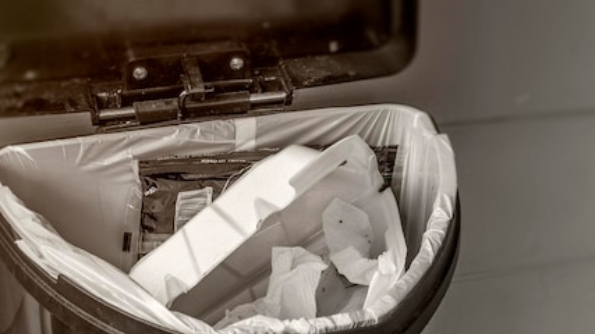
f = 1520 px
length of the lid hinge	17 cm
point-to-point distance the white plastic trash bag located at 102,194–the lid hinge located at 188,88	12 cm
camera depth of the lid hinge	129 cm
